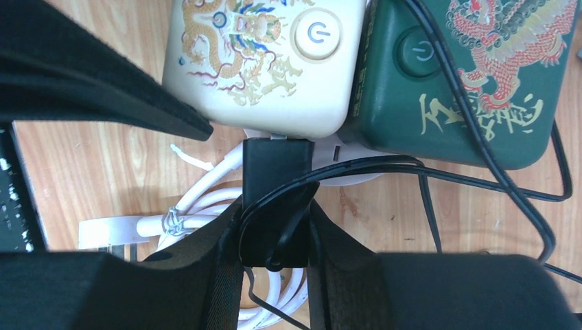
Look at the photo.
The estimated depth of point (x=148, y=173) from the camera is 18.6 cm.
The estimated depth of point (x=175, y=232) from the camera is 17.0 cm.
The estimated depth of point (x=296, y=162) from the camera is 10.5 cm.
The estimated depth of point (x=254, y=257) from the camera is 10.8 cm.
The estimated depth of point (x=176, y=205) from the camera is 17.7 cm.
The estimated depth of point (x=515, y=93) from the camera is 8.5 cm.
